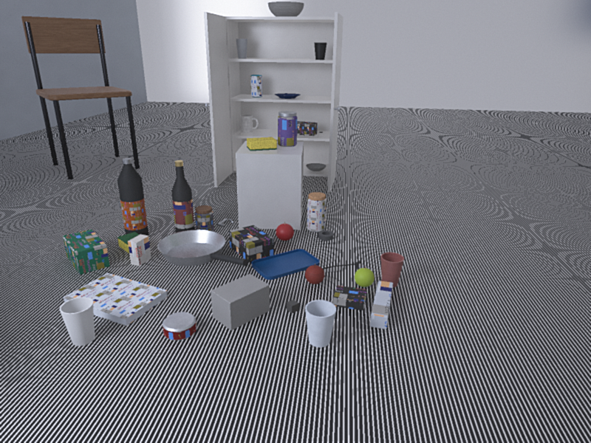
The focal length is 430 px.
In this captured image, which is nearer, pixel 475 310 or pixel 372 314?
pixel 372 314

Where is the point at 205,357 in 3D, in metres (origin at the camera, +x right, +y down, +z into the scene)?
(-0.221, 0.332, 1.048)

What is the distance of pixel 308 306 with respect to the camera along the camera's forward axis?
109.7 centimetres

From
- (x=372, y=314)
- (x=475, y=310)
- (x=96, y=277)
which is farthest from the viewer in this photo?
(x=96, y=277)

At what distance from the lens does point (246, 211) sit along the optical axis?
177.3 cm

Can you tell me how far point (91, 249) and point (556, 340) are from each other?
1406 mm

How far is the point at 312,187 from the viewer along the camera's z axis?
7.684 feet

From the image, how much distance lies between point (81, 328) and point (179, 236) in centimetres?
61.6

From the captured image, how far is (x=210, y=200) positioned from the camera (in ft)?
6.958

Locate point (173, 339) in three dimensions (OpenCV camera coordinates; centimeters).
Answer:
(-31.2, 30.2, 110.3)

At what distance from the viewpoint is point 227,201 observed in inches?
82.82

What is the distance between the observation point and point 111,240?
5.492 feet

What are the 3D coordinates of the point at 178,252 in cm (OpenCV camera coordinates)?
(-42.9, 11.2, 157.5)

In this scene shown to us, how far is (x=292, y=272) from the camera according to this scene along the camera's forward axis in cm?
144.0

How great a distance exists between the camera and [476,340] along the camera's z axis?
112.4 cm

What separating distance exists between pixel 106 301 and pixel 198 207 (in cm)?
59.8

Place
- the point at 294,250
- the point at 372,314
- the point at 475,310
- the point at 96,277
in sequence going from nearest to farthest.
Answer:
the point at 372,314
the point at 475,310
the point at 96,277
the point at 294,250

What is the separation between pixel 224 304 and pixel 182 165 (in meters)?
0.690

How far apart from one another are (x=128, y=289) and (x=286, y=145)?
2.830ft

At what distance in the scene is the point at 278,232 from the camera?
5.447 feet

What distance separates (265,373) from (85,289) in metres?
0.653

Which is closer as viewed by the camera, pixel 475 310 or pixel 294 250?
pixel 475 310
